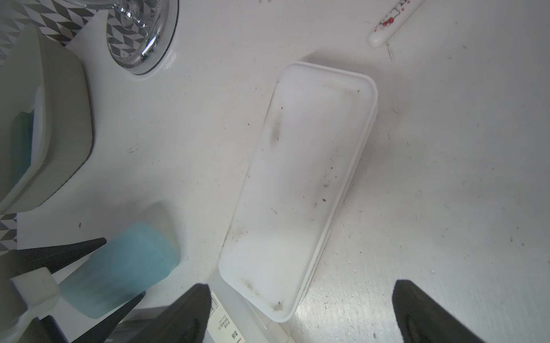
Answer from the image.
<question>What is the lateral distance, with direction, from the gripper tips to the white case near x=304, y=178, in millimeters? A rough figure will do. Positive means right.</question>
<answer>+12</answer>
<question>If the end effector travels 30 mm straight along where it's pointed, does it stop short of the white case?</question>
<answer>yes</answer>
